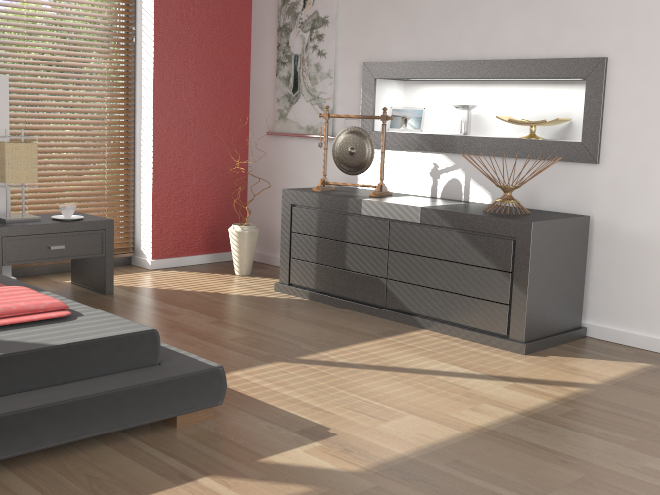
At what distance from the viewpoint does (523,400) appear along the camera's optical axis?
3.37m

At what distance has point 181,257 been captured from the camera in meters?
5.91

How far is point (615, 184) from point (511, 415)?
157 cm

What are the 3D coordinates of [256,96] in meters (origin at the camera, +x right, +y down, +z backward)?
(-0.51, -1.05, -6.11)

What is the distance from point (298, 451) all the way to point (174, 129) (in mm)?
3431

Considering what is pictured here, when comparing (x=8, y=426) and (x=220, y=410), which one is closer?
(x=8, y=426)

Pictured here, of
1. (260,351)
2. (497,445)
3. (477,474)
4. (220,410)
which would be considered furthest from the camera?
(260,351)

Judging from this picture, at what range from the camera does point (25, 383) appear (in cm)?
266

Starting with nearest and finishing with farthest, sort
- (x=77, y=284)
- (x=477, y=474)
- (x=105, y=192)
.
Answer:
(x=477, y=474) → (x=77, y=284) → (x=105, y=192)

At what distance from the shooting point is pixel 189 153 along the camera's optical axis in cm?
586

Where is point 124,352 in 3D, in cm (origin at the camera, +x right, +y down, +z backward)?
(-68, 35, -290)

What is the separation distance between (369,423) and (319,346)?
997 millimetres

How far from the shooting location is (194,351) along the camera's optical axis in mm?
3857

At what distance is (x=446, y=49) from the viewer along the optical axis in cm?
491

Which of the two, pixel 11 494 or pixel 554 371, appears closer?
pixel 11 494

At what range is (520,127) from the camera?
490cm

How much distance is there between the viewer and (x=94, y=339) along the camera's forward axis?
9.26ft

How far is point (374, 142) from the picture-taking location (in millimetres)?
5322

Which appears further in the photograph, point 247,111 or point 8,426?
point 247,111

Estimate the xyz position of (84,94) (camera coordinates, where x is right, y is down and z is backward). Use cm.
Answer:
(-153, -95, -546)

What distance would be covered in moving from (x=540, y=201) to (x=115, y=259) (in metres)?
2.82

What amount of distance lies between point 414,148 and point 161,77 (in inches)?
68.4

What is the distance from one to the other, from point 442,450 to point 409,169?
2594 millimetres
